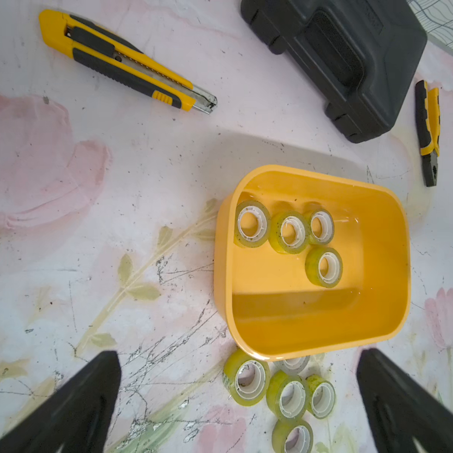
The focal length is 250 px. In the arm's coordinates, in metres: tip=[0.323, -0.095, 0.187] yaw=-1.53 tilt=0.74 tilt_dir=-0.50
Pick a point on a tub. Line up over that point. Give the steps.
Tub: at (312, 177)
Spot straight below the gripper: (165, 301)
Error right in the image ≈ 0.128 m
Error up in the image ≈ 0.114 m
Image right, in the arm's axes = (cos(yaw), sin(yaw)) = (cos(-1.53), sin(-1.53)) = (0.041, -0.999)
Image up, in the arm's axes = (-sin(yaw), cos(yaw)) = (0.999, 0.041)
Move = error right · image right + error up · image up = 0.128 · (0.041, -0.999) + 0.114 · (0.999, 0.041) = (0.119, -0.123) m
Goal = tip + move = (0.323, -0.095) + (0.119, -0.123) = (0.442, -0.218) m
Distance to move = √(0.119² + (-0.123)²) = 0.171 m
Lined up before the move (within 0.02 m)? 0.171 ≥ 0.02, so no
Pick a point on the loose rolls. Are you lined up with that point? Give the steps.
Loose rolls: at (247, 377)
Spot straight below the gripper: (165, 301)
Error right in the image ≈ 0.089 m
Error up in the image ≈ -0.080 m
Image right, in the arm's axes = (cos(yaw), sin(yaw)) = (cos(-1.53), sin(-1.53)) = (0.041, -0.999)
Image up, in the arm's axes = (-sin(yaw), cos(yaw)) = (0.999, 0.041)
Move = error right · image right + error up · image up = 0.089 · (0.041, -0.999) + (-0.080) · (0.999, 0.041) = (-0.076, -0.092) m
Goal = tip + move = (0.323, -0.095) + (-0.076, -0.092) = (0.247, -0.187) m
Distance to move = √((-0.076)² + (-0.092)²) = 0.119 m
Lined up (within 0.02 m)? 0.119 ≥ 0.02, so no
